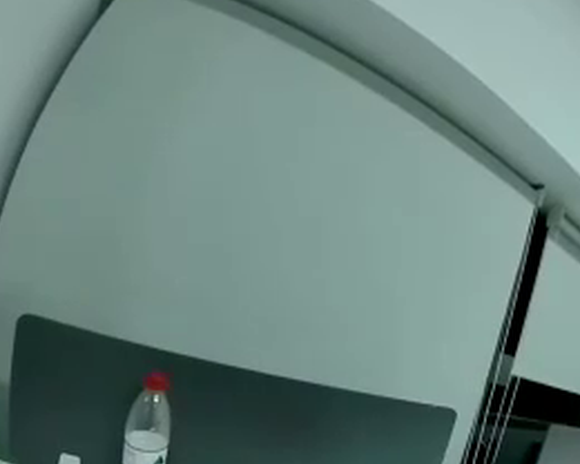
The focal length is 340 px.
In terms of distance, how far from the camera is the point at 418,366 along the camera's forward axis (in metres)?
0.759

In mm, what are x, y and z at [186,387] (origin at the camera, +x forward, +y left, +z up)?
(511, 173, -225)

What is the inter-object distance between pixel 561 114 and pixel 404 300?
74.1 centimetres

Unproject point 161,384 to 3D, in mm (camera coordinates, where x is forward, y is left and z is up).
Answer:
(466, 193, -199)

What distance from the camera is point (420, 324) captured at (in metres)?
0.778

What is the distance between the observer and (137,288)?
699mm

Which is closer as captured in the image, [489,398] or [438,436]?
[438,436]

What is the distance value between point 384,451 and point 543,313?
33.08 inches

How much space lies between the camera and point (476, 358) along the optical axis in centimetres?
79.2

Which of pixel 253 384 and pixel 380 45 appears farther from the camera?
pixel 380 45

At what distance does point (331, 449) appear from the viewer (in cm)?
52.2

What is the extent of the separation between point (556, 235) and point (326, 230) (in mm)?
882

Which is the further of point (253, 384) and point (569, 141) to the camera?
point (569, 141)

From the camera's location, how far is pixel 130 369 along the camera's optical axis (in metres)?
0.502

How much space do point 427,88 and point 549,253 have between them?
72.5 cm

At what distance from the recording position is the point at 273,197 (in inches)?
30.35

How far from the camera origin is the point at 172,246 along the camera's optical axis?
2.369 feet

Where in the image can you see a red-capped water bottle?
(143, 449)
